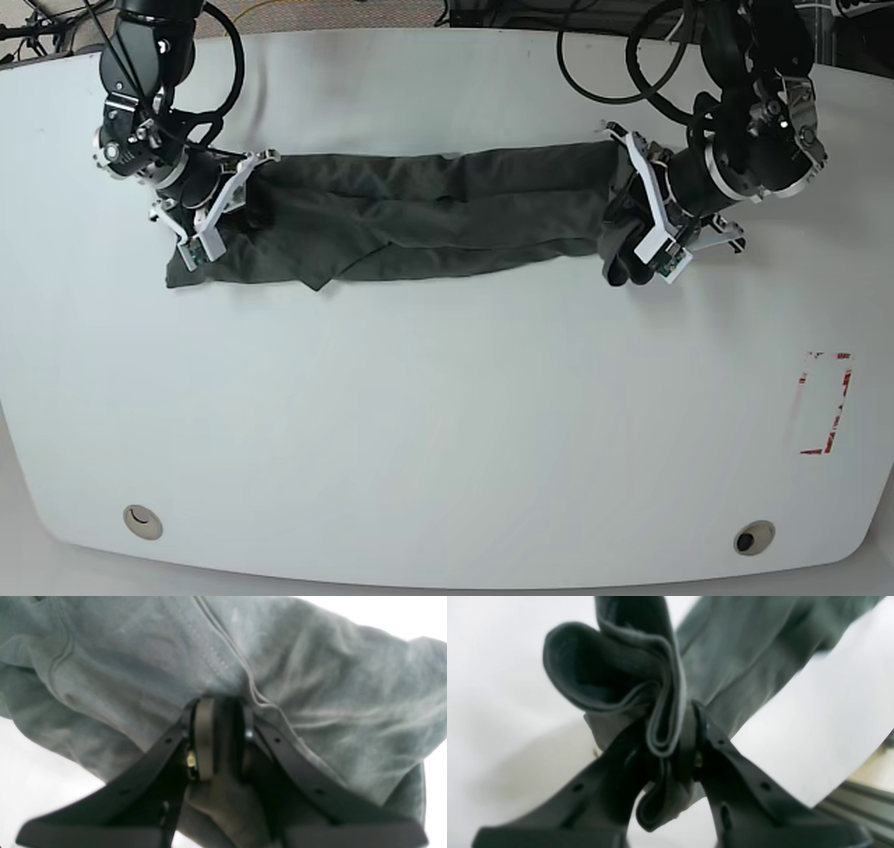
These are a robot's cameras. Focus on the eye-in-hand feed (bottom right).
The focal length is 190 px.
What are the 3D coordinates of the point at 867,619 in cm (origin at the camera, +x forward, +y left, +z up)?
(21.5, -22.5, 12.2)

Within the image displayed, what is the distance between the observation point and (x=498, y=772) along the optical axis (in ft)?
0.667

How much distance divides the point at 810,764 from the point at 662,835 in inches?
7.44

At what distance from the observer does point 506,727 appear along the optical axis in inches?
8.02

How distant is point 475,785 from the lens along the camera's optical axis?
0.668 ft

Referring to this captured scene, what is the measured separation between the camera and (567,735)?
0.666 ft

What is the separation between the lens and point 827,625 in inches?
8.27

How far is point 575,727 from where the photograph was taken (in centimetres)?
20.3

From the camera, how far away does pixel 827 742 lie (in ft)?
0.724

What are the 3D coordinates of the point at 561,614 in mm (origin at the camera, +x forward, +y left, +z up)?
(203, 122, 118)

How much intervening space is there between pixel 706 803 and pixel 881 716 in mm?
230

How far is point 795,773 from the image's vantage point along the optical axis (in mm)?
220

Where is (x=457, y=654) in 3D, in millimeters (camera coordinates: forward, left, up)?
(204, 240, 76)

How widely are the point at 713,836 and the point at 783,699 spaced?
6.74 inches

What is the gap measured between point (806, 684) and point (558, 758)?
28.8 cm

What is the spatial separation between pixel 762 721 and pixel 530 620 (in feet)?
0.913

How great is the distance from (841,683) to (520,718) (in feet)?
1.186

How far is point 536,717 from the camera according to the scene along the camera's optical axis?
203 millimetres
